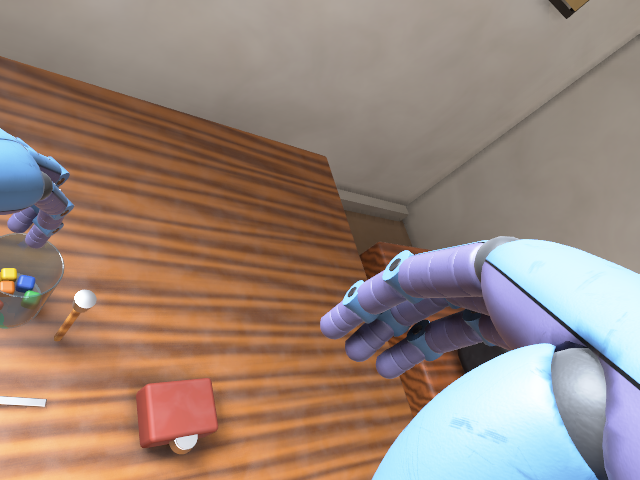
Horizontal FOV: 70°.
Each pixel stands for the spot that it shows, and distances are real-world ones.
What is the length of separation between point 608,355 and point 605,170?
2.57 meters

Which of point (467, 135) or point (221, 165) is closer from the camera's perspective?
point (221, 165)

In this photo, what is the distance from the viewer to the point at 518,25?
1945mm

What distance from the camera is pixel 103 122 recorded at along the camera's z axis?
99.3 centimetres

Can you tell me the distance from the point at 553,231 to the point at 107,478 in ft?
7.66

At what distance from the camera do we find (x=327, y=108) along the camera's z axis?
2.09 meters

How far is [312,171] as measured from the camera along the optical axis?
139.8 cm

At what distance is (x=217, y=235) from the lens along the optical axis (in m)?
1.03

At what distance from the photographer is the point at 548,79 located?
2322mm

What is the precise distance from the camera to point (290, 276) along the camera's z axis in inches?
43.84

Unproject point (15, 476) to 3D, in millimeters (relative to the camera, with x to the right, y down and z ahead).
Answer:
(-402, 313, 607)

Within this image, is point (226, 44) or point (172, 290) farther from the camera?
point (226, 44)

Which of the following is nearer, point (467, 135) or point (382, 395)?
point (382, 395)

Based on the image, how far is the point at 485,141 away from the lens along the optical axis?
8.794ft

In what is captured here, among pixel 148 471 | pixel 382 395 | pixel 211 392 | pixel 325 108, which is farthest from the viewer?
pixel 325 108

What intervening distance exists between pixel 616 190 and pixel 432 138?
0.92m

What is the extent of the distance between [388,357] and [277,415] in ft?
2.45

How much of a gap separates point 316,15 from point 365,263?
91.8cm

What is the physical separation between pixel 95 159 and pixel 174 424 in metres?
0.55

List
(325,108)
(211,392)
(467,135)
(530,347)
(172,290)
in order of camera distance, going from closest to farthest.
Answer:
(530,347), (211,392), (172,290), (325,108), (467,135)

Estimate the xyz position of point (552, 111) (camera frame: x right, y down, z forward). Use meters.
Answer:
(1.247, -0.689, 2.463)

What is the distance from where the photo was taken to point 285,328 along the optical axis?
1.02 m

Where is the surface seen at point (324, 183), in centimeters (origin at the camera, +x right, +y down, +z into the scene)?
(1.4, -17.3, 140.6)
